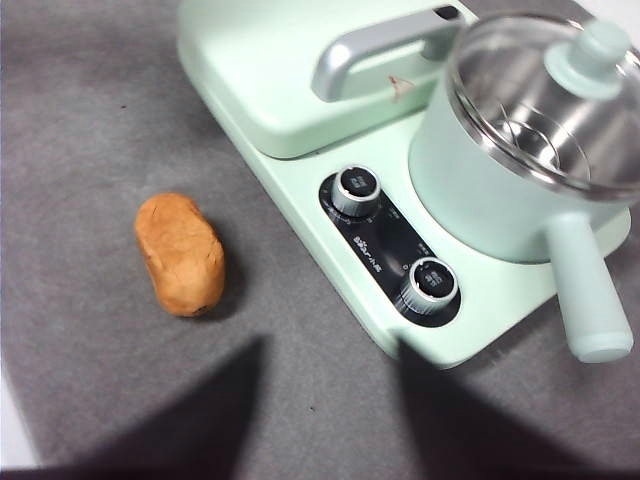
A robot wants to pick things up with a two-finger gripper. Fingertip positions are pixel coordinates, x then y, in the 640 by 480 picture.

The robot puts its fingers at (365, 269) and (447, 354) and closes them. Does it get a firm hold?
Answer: No

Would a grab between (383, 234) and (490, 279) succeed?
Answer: No

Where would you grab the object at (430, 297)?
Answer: [[394, 262], [457, 317]]

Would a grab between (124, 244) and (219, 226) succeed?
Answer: Yes

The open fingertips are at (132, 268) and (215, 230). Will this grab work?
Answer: Yes

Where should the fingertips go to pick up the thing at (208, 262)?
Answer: [[133, 278], [231, 246]]

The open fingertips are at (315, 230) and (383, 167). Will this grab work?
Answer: No

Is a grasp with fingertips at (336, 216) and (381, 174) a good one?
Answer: No

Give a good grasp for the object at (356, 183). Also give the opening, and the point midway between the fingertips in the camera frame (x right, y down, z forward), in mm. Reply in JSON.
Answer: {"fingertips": [[322, 201], [383, 192]], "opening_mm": 48, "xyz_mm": [19, -31, 330]}

